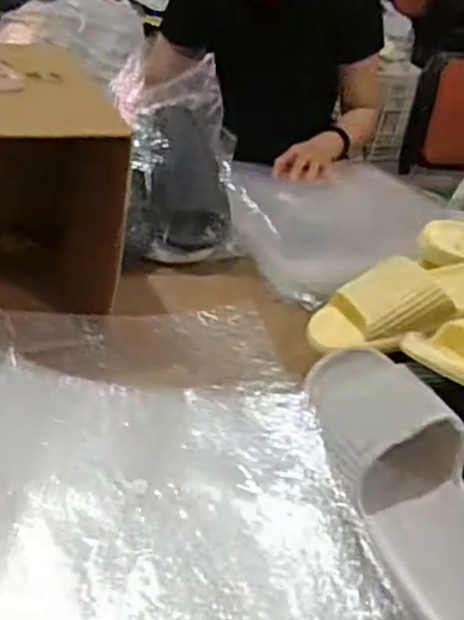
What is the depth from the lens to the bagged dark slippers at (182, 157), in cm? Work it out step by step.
Edge pixels: (143, 50), (165, 263)
True size across the view: about 30.7 cm
Size in the image = sqrt((165 - 143)^2 + (263 - 50)^2) = 214 px
Focal length: about 700 px
Distance = focal length * true size / size in the image = 700 * 30.7 / 214 = 100.4 cm
